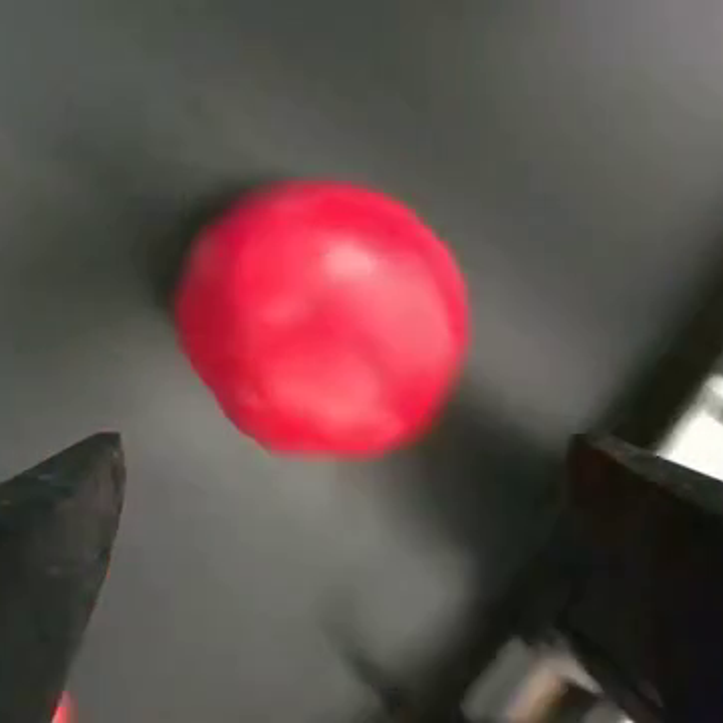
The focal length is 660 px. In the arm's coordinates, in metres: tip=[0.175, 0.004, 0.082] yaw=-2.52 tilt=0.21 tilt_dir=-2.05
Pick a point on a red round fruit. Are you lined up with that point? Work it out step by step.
Red round fruit: at (322, 310)
Spot straight below the gripper: (313, 394)
Offset right in the picture ≈ 0.003 m
Offset up in the picture ≈ 0.019 m
Picture right, in the arm's axes = (cos(yaw), sin(yaw)) = (cos(-2.52), sin(-2.52)) = (-0.813, -0.582)
Picture up, in the arm's axes = (-sin(yaw), cos(yaw)) = (0.582, -0.813)
Move = offset right × picture right + offset up × picture up = 0.003 × (-0.813, -0.582) + 0.019 × (0.582, -0.813) = (0.009, -0.017) m
New position = tip + move = (0.175, 0.004) + (0.009, -0.017) = (0.184, -0.013) m
Distance to move = √(0.009² + (-0.017)²) = 0.019 m
Lined up (within 0.02 m)? 0.019 < 0.02, so yes
